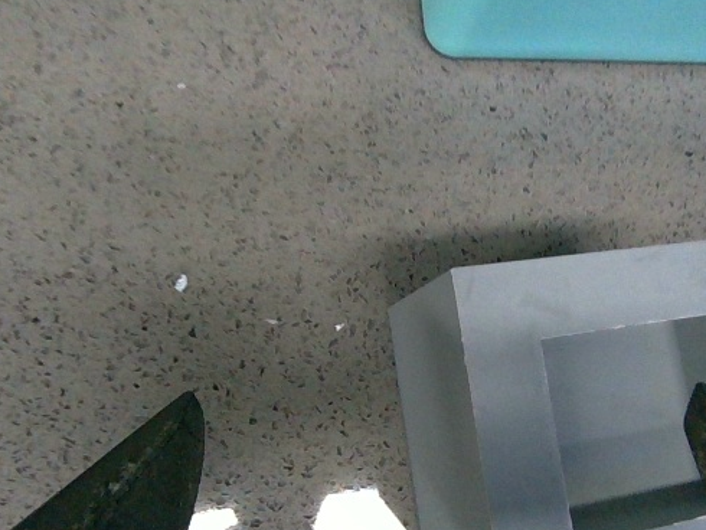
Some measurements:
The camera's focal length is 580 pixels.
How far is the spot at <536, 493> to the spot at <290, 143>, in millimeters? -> 150 mm
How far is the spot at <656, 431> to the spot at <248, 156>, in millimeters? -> 163 mm
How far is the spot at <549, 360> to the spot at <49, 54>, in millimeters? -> 200 mm
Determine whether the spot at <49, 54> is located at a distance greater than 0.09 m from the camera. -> yes
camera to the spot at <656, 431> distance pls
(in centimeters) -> 15.2 cm
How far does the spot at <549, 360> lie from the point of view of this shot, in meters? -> 0.148 m
